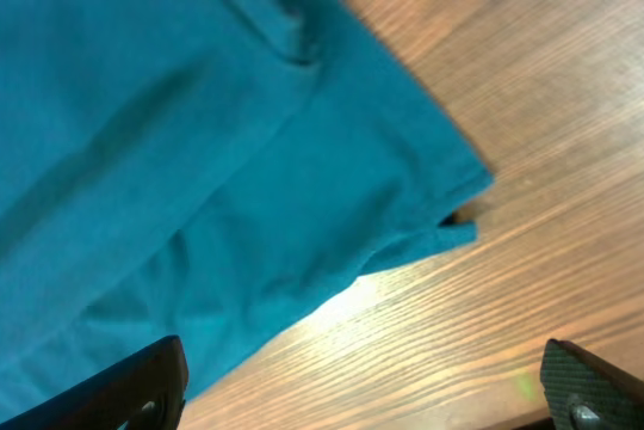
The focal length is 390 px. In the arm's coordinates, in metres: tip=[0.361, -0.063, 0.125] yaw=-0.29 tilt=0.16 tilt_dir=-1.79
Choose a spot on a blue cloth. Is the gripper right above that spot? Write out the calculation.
Blue cloth: at (236, 167)
Spot straight below the gripper: (370, 142)
Error right in the image ≈ -0.069 m
Error up in the image ≈ -0.010 m
Image right, in the arm's axes = (cos(yaw), sin(yaw)) = (cos(-0.29), sin(-0.29)) = (0.958, -0.286)
Image up, in the arm's axes = (-sin(yaw), cos(yaw)) = (0.286, 0.958)
Move = error right × image right + error up × image up = -0.069 × (0.958, -0.286) + (-0.010) × (0.286, 0.958) = (-0.069, 0.010) m
Target = tip + move = (0.361, -0.063) + (-0.069, 0.010) = (0.292, -0.053) m
Length of the move = √((-0.069)² + 0.010²) = 0.070 m
Lined up (within 0.02 m)? 0.070 ≥ 0.02, so no
